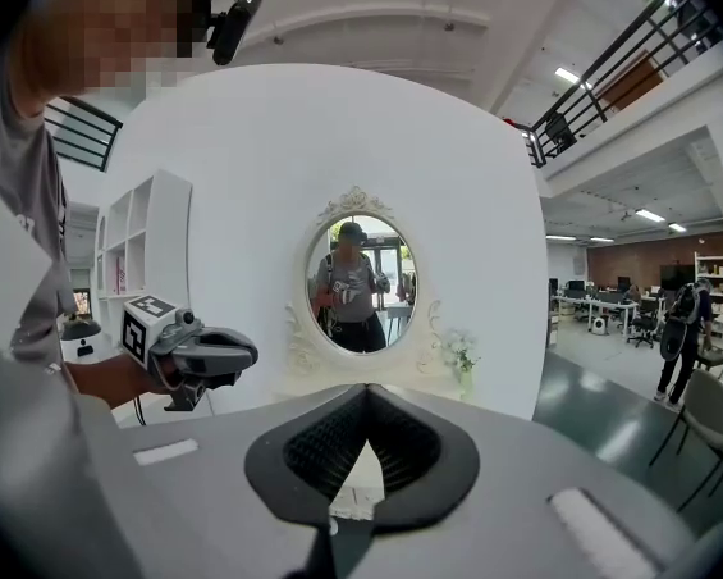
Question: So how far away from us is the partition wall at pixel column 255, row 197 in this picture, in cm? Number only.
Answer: 81.5

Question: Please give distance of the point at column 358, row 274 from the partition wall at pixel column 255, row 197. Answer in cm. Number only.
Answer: 63.1

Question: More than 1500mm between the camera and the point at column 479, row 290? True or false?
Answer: False

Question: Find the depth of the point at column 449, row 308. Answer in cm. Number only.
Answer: 73.3

